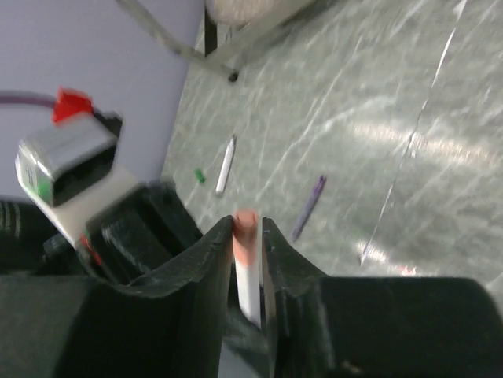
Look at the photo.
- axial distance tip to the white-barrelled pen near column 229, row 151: 320 mm.
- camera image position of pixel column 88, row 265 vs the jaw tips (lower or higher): Lower.
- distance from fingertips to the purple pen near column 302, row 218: 298 mm.
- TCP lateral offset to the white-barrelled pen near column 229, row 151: 47 mm to the left.
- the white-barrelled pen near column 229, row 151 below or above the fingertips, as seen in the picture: Above.
